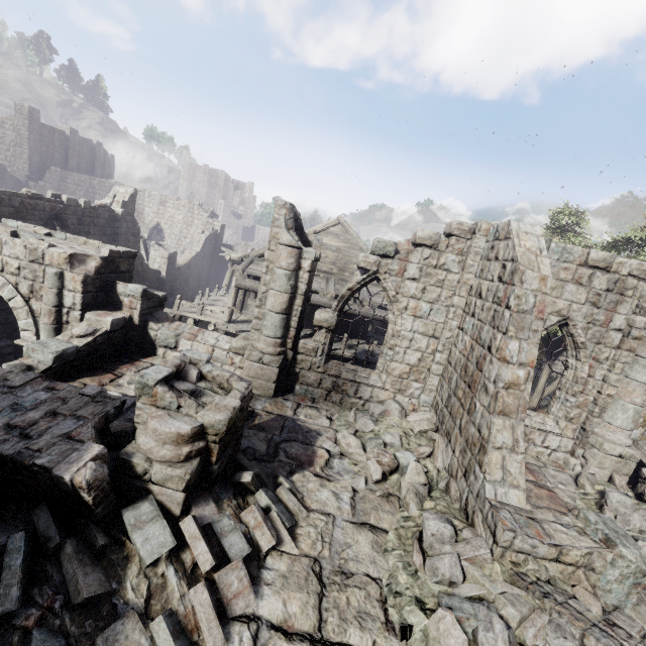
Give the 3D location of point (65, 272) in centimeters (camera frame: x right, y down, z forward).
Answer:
(-695, -137, 870)

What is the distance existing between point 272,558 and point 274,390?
488 centimetres

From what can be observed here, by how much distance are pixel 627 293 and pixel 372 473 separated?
8297 mm

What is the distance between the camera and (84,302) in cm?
894

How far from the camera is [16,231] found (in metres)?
8.80

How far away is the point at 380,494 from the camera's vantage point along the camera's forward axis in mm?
6445

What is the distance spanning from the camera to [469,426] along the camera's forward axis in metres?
6.70

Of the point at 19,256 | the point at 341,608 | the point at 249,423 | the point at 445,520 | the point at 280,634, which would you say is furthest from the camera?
the point at 19,256

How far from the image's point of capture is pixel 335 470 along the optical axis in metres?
6.87

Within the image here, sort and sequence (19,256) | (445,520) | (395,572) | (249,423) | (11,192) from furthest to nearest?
(11,192) → (19,256) → (249,423) → (445,520) → (395,572)

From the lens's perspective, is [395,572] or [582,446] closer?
[395,572]

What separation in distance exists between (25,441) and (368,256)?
7731 mm

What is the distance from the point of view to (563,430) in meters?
9.45

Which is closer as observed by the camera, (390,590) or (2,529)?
(2,529)

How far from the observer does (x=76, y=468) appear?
3.61 meters

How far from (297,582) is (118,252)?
9.66 metres

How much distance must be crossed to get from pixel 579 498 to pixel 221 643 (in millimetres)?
8802

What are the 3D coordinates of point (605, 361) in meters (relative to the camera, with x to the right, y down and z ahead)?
(7.85, 1.08, 8.98)

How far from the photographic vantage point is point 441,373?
922 cm

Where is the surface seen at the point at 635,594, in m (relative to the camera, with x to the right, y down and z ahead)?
(4.52, 3.92, 4.67)

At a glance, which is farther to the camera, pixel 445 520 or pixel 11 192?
pixel 11 192

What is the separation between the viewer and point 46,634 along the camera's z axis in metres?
3.07

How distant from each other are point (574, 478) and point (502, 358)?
18.8 feet
